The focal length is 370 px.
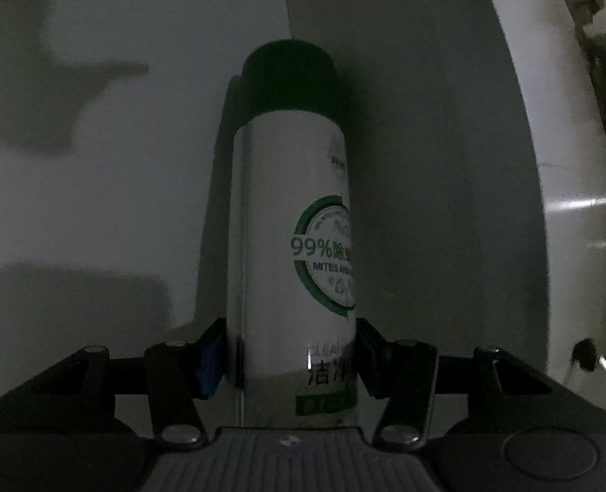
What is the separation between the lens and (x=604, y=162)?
0.659m

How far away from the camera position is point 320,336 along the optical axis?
0.357 ft

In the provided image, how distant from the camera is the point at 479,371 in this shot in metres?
0.078

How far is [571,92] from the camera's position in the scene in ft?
1.544

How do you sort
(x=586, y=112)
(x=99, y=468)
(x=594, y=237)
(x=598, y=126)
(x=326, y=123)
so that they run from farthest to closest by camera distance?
(x=598, y=126), (x=586, y=112), (x=594, y=237), (x=326, y=123), (x=99, y=468)

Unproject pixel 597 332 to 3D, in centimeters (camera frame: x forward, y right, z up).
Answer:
(47.3, 49.7, -14.7)

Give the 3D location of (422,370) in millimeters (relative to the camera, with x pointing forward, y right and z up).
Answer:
(82, 28, -29)

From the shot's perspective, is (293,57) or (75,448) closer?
(75,448)

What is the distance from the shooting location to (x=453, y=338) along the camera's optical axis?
0.142 m

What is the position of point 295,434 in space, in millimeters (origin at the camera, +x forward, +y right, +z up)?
(58, -1, -32)

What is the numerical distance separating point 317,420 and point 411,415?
0.048 meters

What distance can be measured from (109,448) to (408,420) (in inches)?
2.05

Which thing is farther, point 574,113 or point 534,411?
point 574,113

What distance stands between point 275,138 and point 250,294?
5.2 cm

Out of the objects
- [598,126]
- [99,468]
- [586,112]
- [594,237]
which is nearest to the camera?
[99,468]

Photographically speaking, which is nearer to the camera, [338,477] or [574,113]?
[338,477]

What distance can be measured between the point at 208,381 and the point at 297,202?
0.060 meters

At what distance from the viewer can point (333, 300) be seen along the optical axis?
0.371ft

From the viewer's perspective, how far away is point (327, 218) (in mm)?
118

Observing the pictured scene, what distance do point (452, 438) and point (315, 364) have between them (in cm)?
5.8

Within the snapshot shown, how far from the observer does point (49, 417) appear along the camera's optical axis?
0.052 metres

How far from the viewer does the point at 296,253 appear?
113mm

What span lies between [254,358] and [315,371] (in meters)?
0.019
